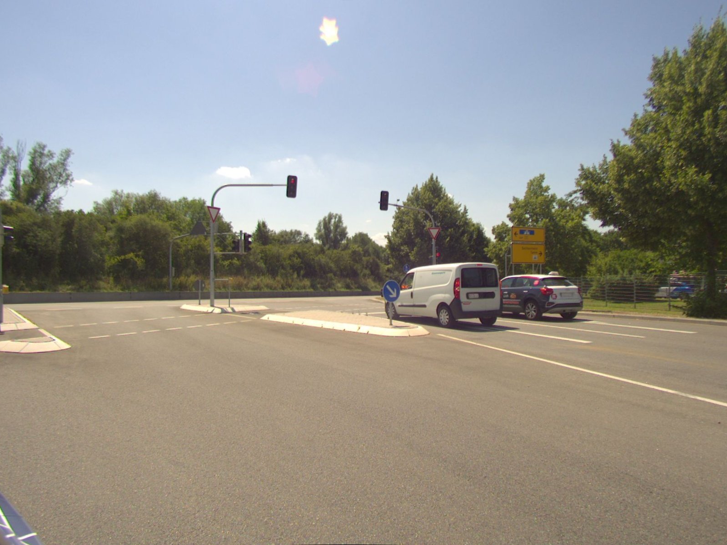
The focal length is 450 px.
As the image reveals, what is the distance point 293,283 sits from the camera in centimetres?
6098

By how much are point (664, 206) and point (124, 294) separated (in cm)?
3949

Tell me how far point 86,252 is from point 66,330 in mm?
32329

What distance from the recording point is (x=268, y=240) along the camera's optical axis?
64.9 meters

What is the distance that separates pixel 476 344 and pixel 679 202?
406 inches

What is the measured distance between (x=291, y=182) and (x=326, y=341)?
13.7 m

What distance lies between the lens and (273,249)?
200ft

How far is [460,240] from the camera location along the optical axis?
40.2m

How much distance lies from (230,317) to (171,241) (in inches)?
1275

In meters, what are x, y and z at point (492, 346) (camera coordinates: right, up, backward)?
(2.57, -1.45, -9.16)

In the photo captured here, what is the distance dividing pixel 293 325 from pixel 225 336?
9.65 feet

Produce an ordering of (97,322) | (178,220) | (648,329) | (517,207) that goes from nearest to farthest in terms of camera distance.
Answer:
(648,329) → (97,322) → (517,207) → (178,220)

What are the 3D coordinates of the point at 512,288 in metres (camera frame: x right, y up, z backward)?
(5.18, -0.54, -15.93)

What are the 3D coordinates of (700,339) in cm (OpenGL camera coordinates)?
(703, -136, -969)

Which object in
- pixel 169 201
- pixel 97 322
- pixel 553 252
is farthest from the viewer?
pixel 169 201

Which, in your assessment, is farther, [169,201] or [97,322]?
[169,201]

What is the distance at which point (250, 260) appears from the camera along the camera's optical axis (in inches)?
2240

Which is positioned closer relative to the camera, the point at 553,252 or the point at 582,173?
the point at 582,173

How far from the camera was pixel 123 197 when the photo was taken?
5895 cm

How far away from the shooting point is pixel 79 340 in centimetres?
1021

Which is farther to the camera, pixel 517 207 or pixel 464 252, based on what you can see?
pixel 464 252

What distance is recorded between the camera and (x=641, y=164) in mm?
15608

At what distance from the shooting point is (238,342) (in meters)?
9.86
